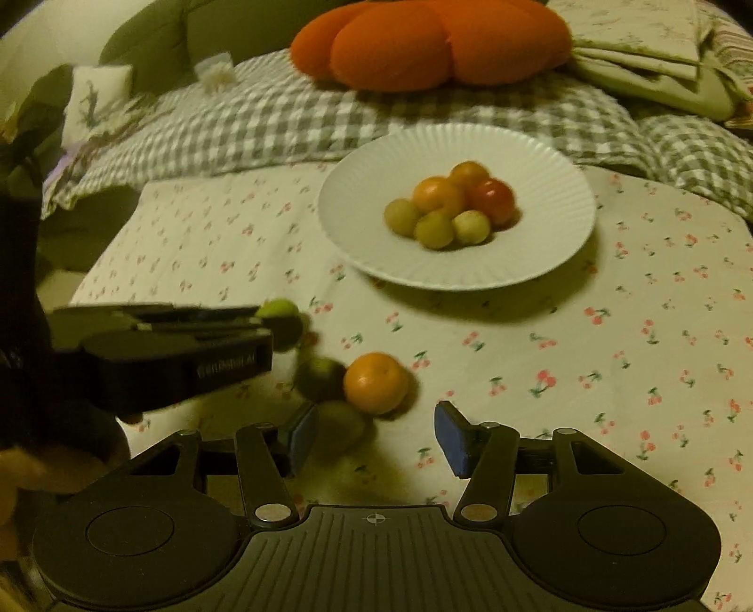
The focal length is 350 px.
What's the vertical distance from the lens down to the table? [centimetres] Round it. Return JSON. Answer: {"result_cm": 19}
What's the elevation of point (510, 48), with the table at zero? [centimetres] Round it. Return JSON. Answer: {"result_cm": 11}
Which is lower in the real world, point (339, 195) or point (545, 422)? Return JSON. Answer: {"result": "point (545, 422)"}
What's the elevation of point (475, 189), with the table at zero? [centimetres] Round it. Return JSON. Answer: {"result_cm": 3}
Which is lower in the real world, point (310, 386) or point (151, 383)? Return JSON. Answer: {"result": "point (310, 386)"}
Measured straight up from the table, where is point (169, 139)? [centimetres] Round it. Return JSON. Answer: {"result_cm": 6}
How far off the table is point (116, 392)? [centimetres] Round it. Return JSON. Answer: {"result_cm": 12}
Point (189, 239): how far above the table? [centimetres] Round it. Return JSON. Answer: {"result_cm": 0}
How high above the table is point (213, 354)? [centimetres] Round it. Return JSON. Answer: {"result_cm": 9}
